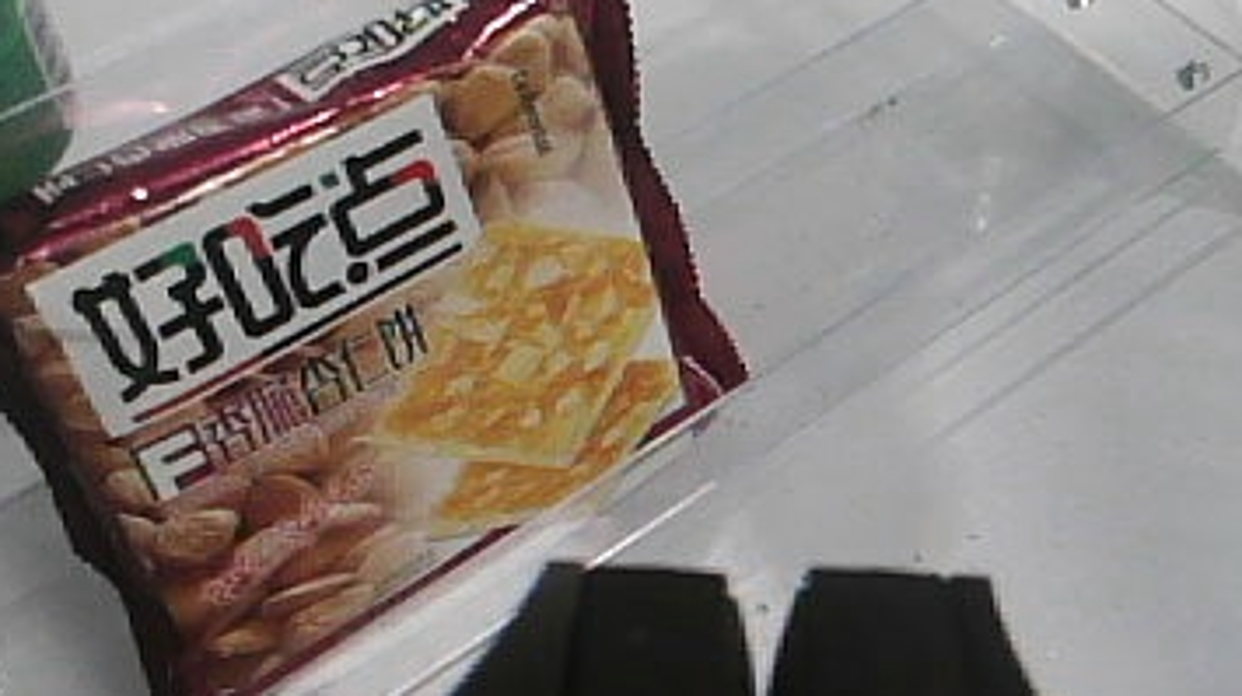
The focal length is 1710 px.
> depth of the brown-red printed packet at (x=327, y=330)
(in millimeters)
324 millimeters
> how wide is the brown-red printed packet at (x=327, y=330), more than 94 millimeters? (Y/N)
Y
